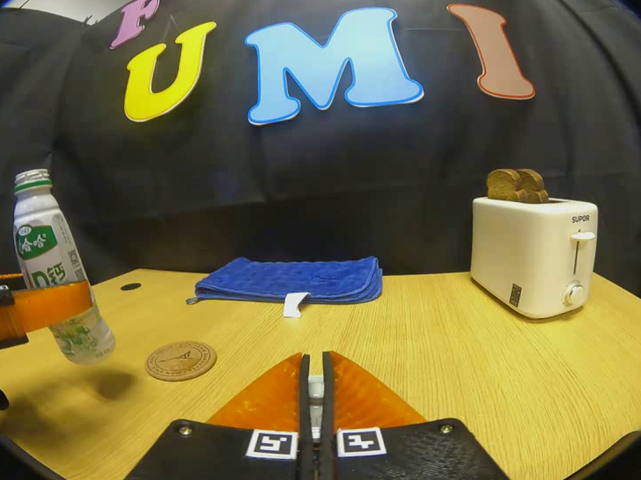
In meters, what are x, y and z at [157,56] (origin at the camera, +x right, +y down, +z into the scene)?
(-0.437, -0.571, 0.512)

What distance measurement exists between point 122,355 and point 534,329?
18.81 inches

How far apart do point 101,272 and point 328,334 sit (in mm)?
682

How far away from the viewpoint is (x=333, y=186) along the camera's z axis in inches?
20.57

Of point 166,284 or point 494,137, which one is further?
point 166,284

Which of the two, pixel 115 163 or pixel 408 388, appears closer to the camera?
pixel 408 388

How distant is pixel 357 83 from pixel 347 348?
51.7cm

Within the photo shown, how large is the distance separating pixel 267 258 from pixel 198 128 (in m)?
0.367

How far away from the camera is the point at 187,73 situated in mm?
509

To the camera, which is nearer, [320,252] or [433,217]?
[433,217]

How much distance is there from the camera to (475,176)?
18.58 inches

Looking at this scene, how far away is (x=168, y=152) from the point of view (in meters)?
0.566

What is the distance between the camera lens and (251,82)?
50.5 centimetres

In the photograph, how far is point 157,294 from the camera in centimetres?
48.4

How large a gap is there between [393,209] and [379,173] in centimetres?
8.1

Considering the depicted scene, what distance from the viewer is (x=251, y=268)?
560 mm

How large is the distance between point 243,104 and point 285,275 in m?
0.414

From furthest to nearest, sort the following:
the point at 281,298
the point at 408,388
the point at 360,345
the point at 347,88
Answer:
1. the point at 347,88
2. the point at 281,298
3. the point at 360,345
4. the point at 408,388

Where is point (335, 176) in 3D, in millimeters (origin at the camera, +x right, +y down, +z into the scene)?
(30, -136, 516)

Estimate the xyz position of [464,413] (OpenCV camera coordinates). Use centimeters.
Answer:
(10.6, 14.1, 14.6)

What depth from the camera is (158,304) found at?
42.6cm

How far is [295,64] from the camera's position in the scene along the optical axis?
482 mm

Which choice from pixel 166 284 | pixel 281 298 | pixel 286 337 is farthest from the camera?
pixel 166 284
